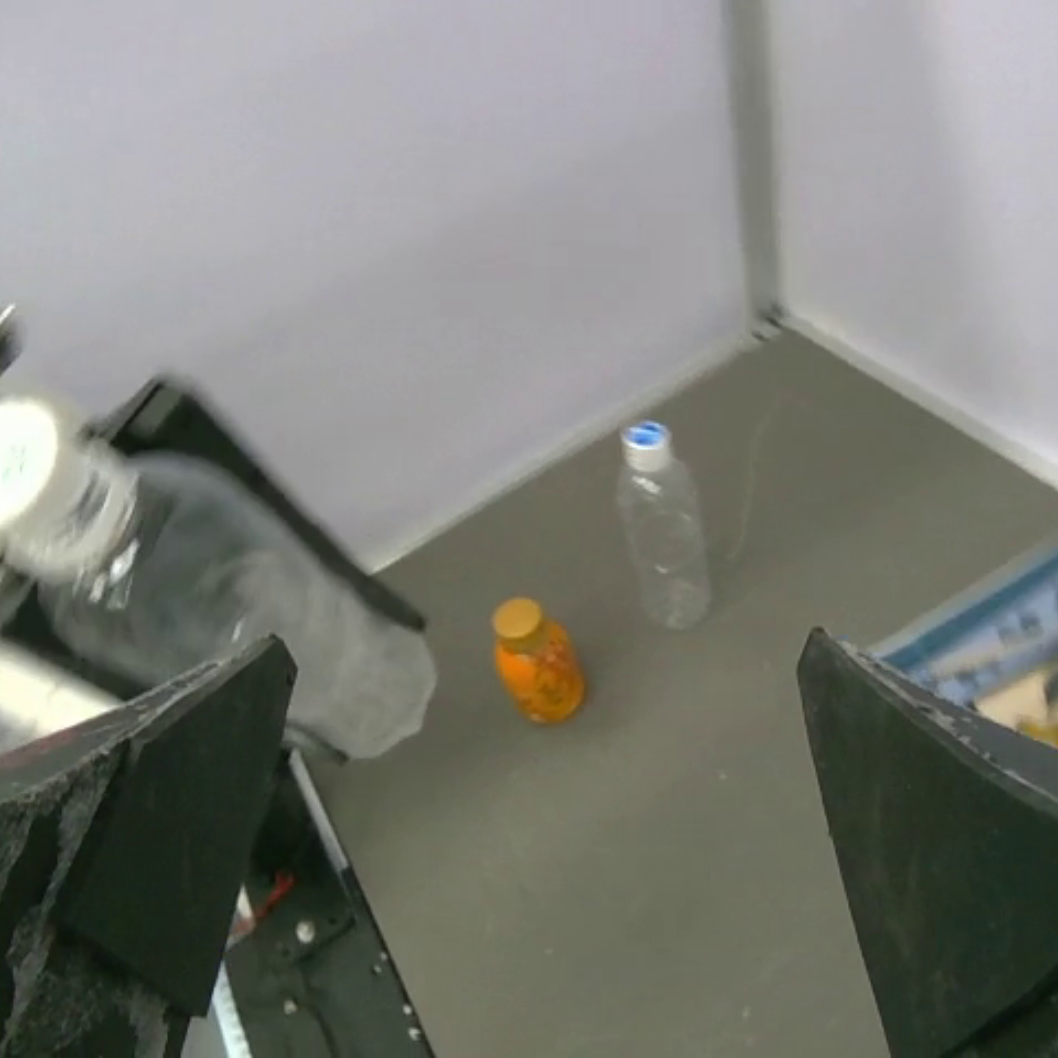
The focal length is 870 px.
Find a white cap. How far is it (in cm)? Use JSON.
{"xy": [25, 483], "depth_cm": 18.6}
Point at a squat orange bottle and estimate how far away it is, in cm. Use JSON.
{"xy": [534, 655], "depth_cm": 68.6}
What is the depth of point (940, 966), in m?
0.097
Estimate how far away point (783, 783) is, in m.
0.666
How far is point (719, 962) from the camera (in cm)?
59.2
